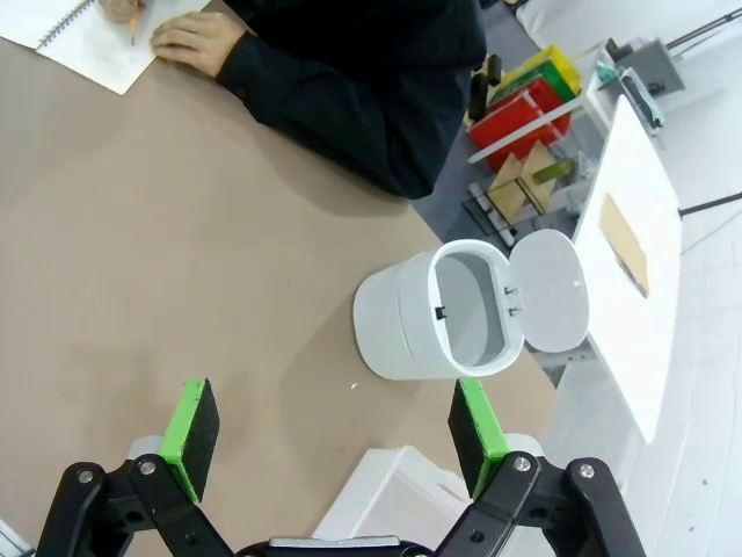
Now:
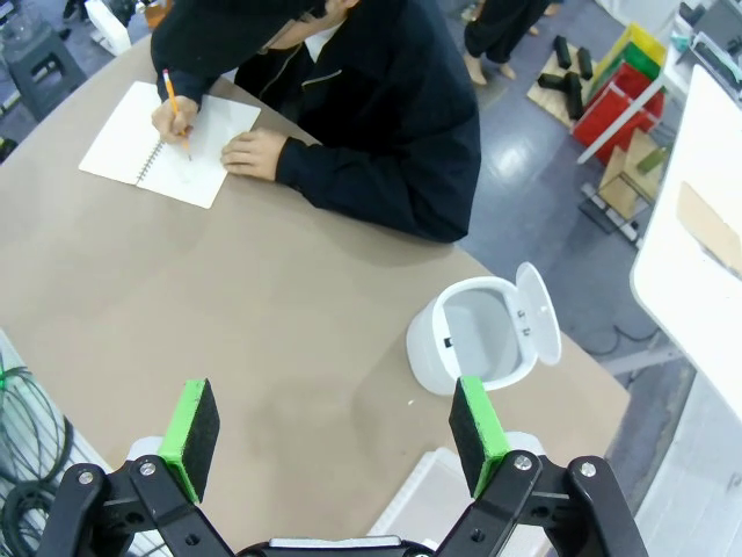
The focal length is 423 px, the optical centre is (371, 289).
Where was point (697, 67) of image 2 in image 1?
[622, 97]
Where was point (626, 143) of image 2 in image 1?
[525, 152]
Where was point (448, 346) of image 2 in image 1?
[439, 318]
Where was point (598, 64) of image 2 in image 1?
[507, 74]
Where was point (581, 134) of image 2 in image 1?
[478, 134]
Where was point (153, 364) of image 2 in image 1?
[12, 305]
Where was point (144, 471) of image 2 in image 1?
on the gripper
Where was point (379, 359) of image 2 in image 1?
[320, 327]
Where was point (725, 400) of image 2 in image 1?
[628, 408]
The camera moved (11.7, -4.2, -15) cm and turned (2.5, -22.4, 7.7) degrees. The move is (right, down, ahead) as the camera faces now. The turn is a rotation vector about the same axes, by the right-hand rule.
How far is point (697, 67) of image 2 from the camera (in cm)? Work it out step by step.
Same point in image 1: (622, 97)
Lens distortion: too large to triangulate
Depth ≈ 106.3 cm
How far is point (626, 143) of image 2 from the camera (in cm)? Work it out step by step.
Same point in image 1: (525, 152)
Lens distortion: too large to triangulate
Depth ≈ 172.7 cm
